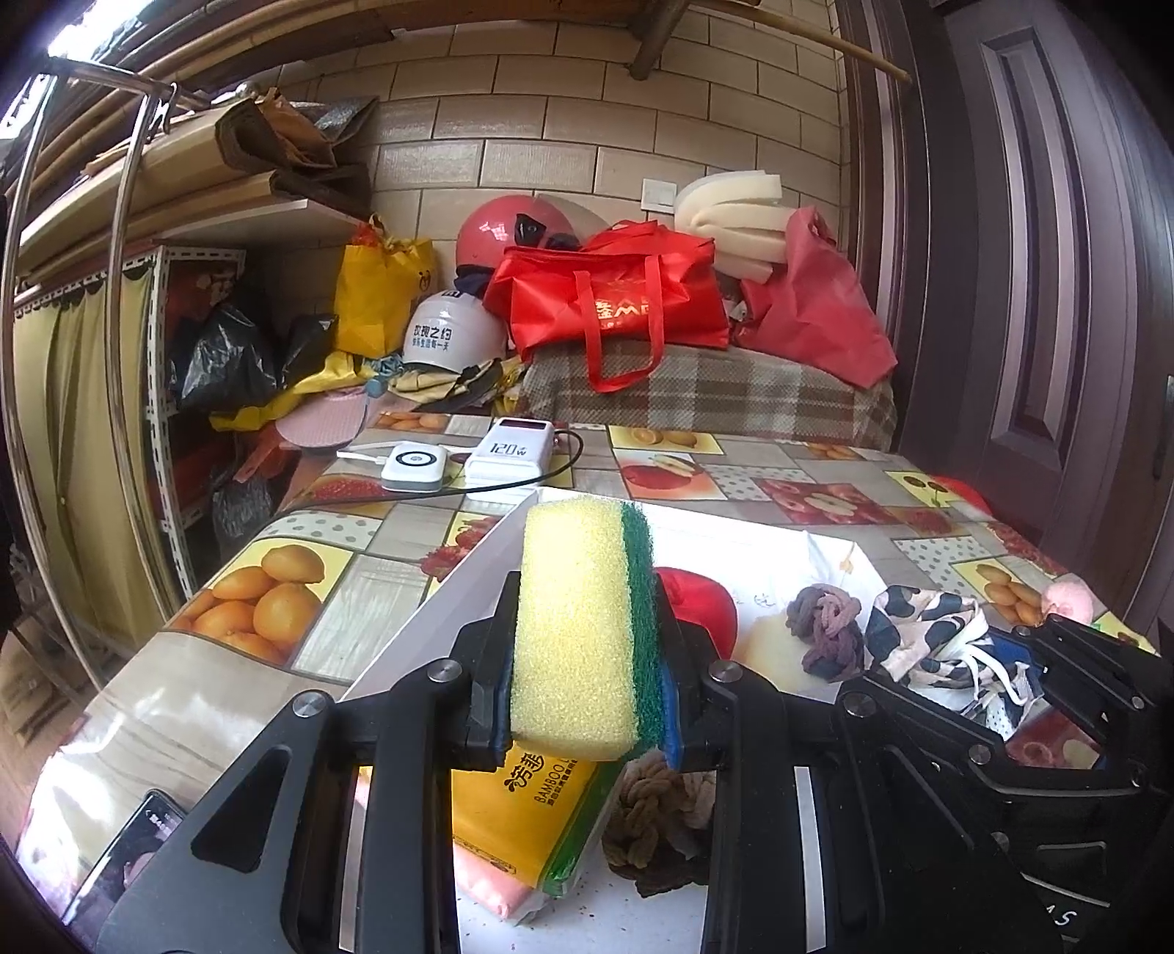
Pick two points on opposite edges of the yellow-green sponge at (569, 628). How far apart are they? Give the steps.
Actual size ≈ 2.8 cm
Edges: (516, 628), (655, 628)
Apparent size = 655 − 516 = 139 px
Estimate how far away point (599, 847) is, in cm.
12.2
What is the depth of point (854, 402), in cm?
73.1
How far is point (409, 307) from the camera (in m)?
0.808
